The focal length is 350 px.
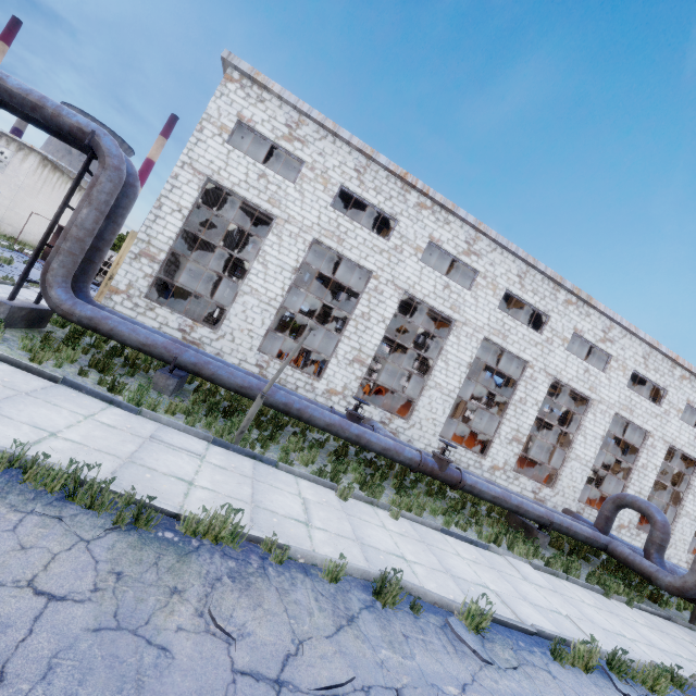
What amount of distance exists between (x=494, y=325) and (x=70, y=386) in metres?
15.8

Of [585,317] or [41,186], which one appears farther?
[41,186]

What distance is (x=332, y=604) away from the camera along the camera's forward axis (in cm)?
420

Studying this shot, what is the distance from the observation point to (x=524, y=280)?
54.9ft

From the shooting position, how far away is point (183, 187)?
12930 mm

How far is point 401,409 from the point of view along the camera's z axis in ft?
61.6

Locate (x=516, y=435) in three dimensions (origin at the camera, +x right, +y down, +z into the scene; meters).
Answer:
(8.23, 4.29, 17.05)

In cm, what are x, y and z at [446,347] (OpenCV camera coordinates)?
(449, -2, 1589)

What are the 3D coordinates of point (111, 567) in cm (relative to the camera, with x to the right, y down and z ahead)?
(-221, 205, 325)

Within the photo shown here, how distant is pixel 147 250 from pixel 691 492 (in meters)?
30.6

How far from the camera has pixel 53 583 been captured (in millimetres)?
2842

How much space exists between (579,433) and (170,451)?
63.7 feet

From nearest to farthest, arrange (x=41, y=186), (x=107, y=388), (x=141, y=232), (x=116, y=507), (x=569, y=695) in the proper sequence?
(x=116, y=507) < (x=569, y=695) < (x=107, y=388) < (x=141, y=232) < (x=41, y=186)

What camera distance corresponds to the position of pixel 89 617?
2717mm

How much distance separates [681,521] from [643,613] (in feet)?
47.6

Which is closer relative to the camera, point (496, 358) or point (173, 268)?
point (173, 268)

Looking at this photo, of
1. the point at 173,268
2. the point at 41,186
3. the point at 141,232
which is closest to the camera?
the point at 141,232

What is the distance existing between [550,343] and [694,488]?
13.4 metres

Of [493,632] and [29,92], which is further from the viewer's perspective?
[29,92]

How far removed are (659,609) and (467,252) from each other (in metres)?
14.8

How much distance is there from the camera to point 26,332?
871cm

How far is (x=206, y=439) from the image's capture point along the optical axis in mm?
7301

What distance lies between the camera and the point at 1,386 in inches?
217
